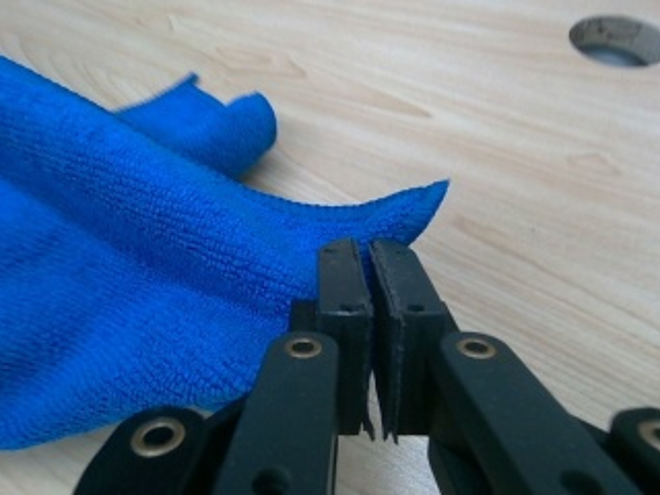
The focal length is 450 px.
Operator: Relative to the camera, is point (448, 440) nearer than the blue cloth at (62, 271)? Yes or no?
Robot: yes
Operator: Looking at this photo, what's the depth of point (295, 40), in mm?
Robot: 260 mm
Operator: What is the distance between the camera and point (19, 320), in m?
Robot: 0.137 m
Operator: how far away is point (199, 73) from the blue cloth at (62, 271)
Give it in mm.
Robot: 141 mm
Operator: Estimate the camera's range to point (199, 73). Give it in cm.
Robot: 24.7 cm
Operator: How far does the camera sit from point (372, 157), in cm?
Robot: 20.2 cm
